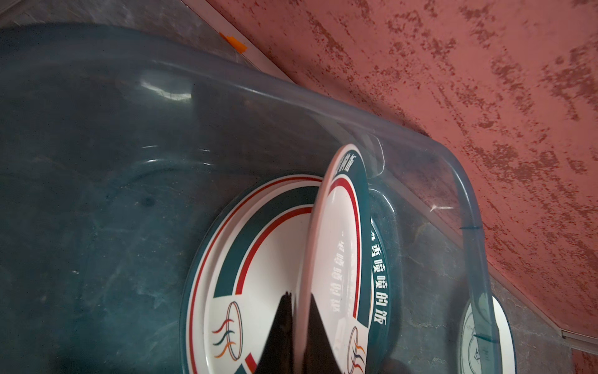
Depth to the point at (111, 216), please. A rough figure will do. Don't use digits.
One hundred forty millimetres.
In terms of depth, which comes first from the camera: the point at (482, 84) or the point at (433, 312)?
The point at (482, 84).
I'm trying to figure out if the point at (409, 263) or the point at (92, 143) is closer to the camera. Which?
The point at (92, 143).
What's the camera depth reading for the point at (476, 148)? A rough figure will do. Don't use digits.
Two hundred thirty millimetres.
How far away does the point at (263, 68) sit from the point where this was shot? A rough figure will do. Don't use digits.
Two hundred thirty-eight millimetres.
